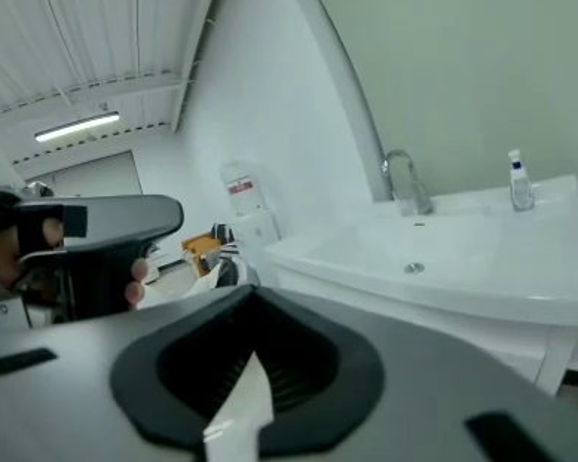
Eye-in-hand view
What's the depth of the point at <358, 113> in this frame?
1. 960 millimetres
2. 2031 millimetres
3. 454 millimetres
1
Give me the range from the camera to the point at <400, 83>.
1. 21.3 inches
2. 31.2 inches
2
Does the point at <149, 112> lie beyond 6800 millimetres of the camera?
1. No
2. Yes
1
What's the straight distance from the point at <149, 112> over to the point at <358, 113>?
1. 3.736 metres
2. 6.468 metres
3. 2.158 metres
1
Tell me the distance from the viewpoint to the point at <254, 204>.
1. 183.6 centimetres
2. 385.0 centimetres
1
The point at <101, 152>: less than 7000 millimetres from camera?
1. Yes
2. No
1
